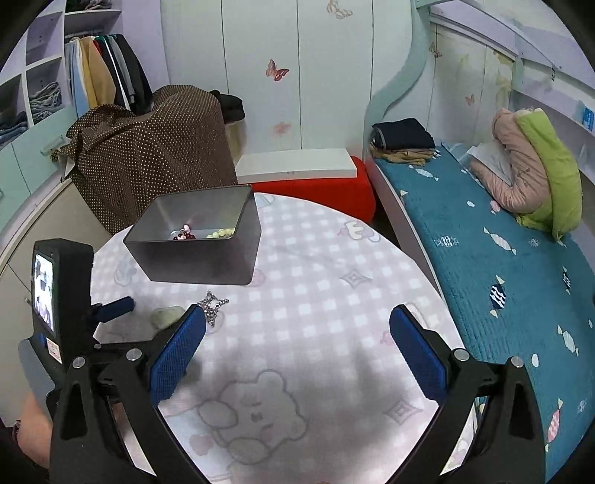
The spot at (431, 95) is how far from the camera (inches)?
38.4 in
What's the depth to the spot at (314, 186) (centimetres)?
107.6 cm
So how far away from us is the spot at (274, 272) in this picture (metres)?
0.249 m
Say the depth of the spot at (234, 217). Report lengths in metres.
0.289 m
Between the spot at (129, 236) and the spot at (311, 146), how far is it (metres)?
1.236 m
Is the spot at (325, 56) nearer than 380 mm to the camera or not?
nope
